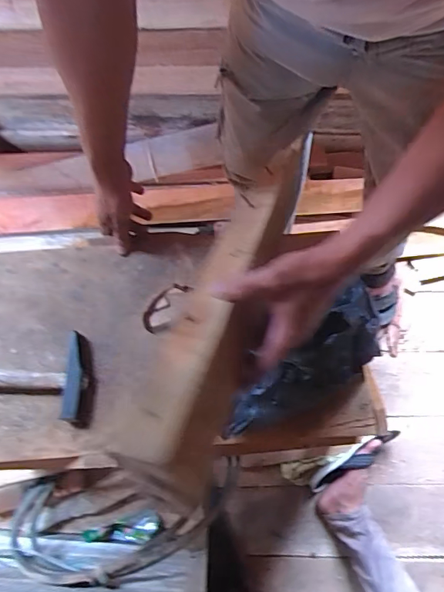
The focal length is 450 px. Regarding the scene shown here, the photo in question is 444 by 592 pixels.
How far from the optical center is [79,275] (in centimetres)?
65.8

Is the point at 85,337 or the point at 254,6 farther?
the point at 85,337

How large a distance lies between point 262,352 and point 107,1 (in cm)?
34.1

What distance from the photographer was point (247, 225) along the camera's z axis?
49.3 cm

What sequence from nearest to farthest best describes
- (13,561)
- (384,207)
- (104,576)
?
(384,207), (104,576), (13,561)

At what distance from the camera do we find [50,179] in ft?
3.93

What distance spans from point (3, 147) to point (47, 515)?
36.51 inches

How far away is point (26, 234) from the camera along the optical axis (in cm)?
119.0

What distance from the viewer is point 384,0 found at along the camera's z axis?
330 mm

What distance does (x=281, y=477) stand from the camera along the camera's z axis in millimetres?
1149

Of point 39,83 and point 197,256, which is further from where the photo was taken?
point 39,83

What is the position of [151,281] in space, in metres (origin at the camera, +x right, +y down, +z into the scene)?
(-0.098, -0.018, 0.656)

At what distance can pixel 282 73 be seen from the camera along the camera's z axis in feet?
2.04

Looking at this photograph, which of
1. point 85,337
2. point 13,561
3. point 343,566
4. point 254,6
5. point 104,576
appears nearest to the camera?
point 254,6

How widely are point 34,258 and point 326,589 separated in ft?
3.34

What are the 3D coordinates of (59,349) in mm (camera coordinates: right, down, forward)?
(-221, 77, 629)

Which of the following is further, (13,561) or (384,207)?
(13,561)

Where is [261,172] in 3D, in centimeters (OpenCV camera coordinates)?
(6.7, -19.6, 73.1)

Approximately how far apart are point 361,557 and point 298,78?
3.305ft

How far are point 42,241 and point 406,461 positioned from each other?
3.649 ft

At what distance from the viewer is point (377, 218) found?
1.226ft

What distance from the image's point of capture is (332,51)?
551mm

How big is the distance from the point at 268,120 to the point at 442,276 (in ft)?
2.81
